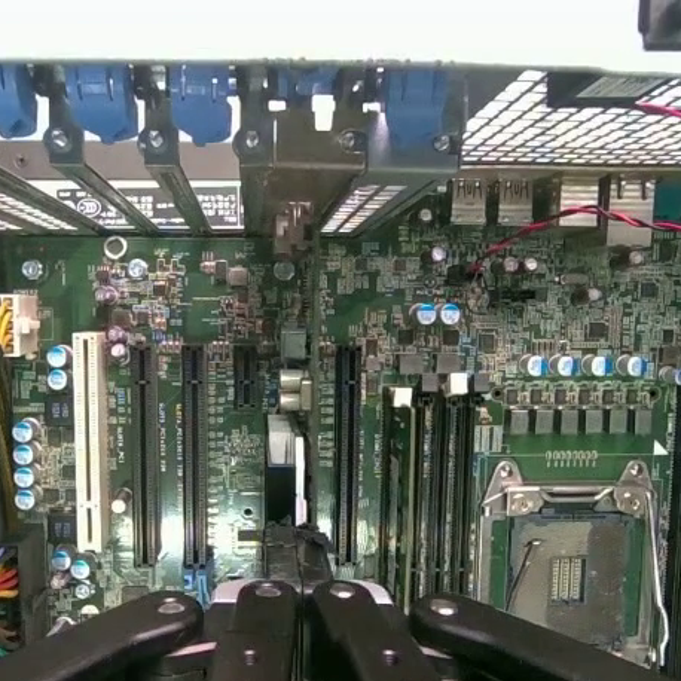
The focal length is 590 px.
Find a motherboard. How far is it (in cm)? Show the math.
Position in the image: (467, 424)
Edges: (13, 397), (674, 447)
Span in the image = sqrt((674 - 13)^2 + (447 - 397)^2) = 663 px
Real span: about 27.5 cm
Distance from the camera = focal length * real span / span in the image = 590 * 27.5 / 663 = 24.5 cm
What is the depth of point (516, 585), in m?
0.24
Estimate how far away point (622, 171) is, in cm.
20.1
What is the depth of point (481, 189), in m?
0.22
